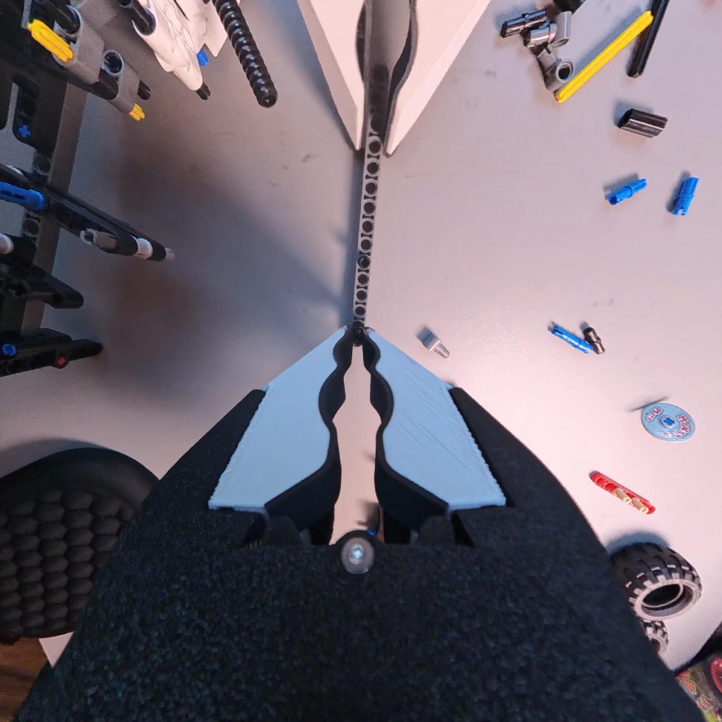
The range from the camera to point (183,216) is 14.7 centimeters.
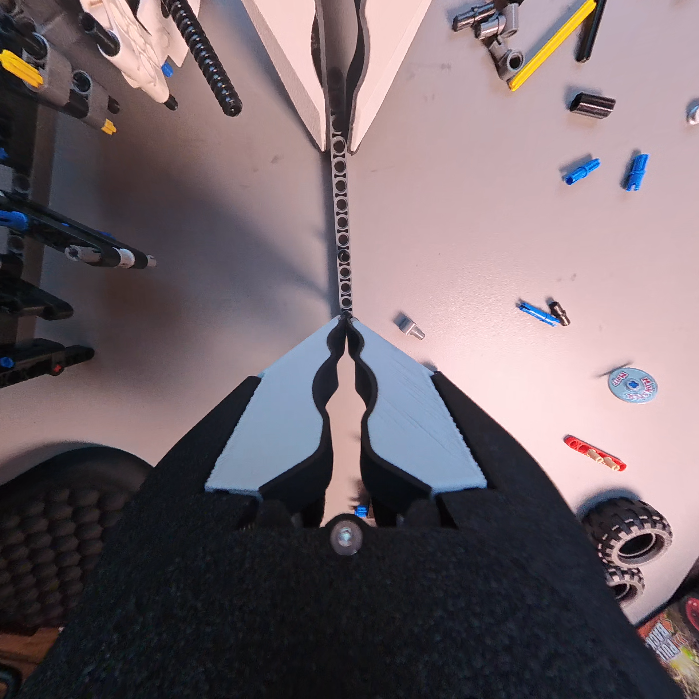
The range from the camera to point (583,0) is 12.4 centimeters.
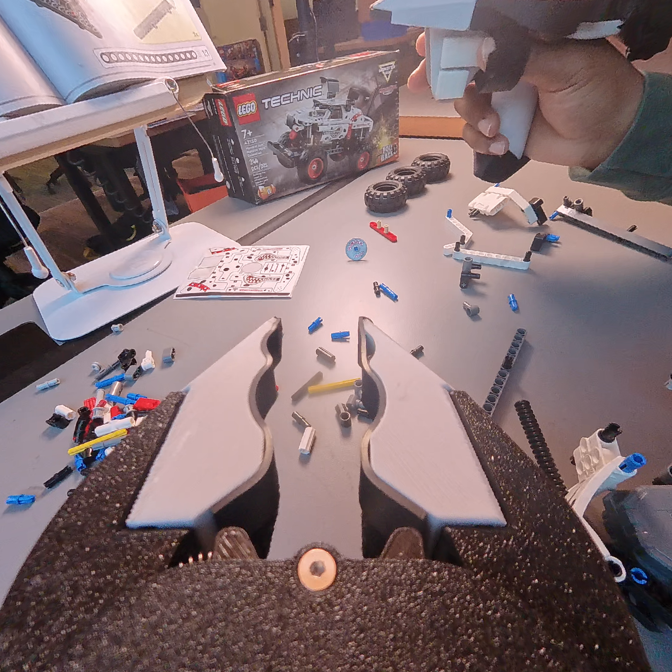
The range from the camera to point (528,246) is 35.8 centimeters.
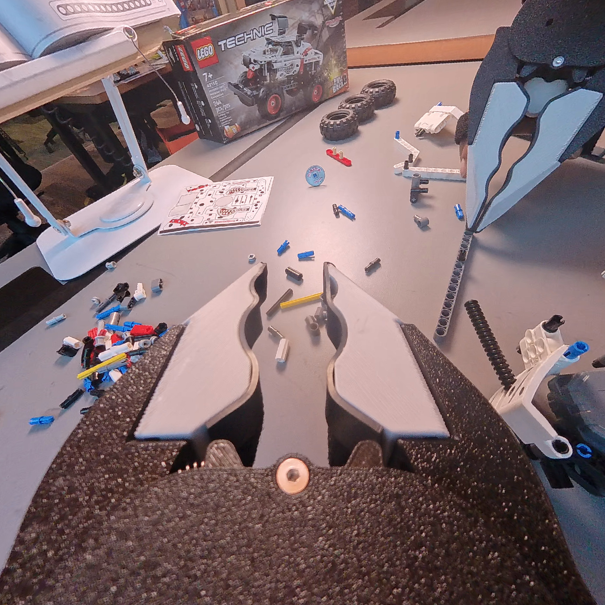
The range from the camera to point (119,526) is 4.6 centimeters.
